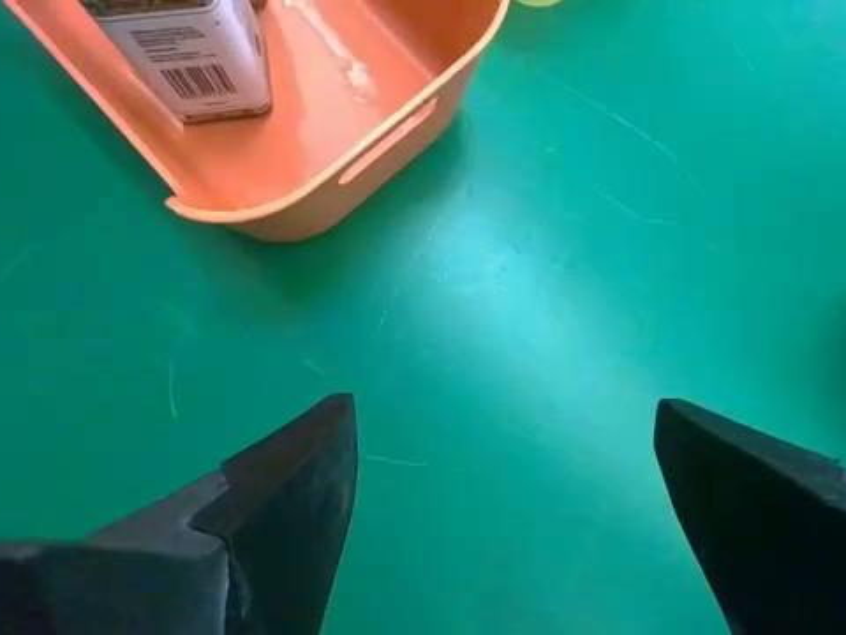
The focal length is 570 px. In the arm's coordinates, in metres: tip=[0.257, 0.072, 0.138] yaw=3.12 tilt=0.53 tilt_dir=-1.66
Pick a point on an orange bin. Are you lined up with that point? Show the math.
Orange bin: pixel (268, 175)
Where the gripper would land: (470, 416)
Offset right in the picture ≈ -0.091 m
Offset up in the picture ≈ 0.108 m
Picture right, in the arm's axes = (cos(yaw), sin(yaw)) = (cos(3.12), sin(3.12)) = (-1.000, 0.022)
Picture up, in the arm's axes = (-sin(yaw), cos(yaw)) = (-0.022, -1.000)
Move = offset right · picture right + offset up · picture up = -0.091 · (-1.000, 0.022) + 0.108 · (-0.022, -1.000) = (0.089, -0.110) m
Target = tip + move = (0.257, 0.072) + (0.089, -0.110) = (0.346, -0.038) m
Length of the move = √(0.089² + (-0.110)²) = 0.141 m
Lined up (within 0.02 m)? 0.141 ≥ 0.02, so no
